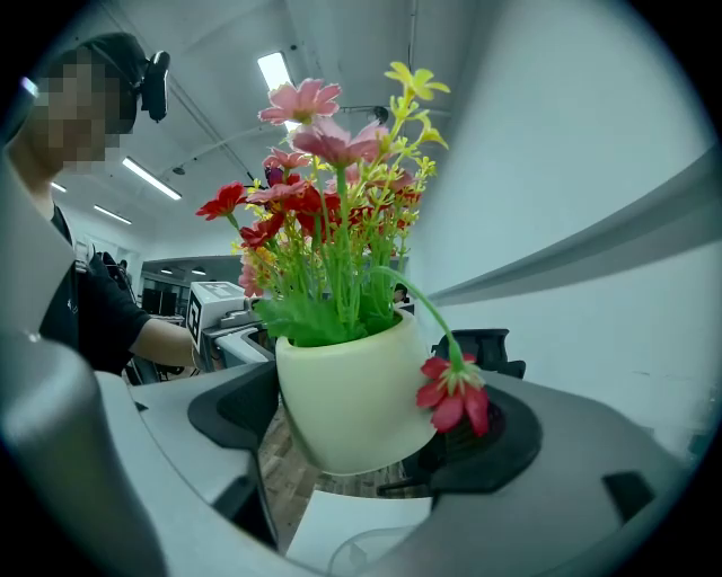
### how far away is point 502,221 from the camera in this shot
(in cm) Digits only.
77.6

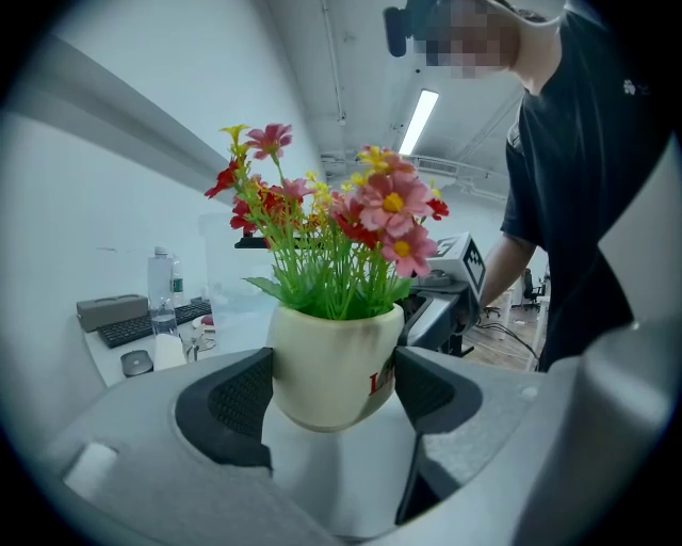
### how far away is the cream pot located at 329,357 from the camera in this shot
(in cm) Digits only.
7.7

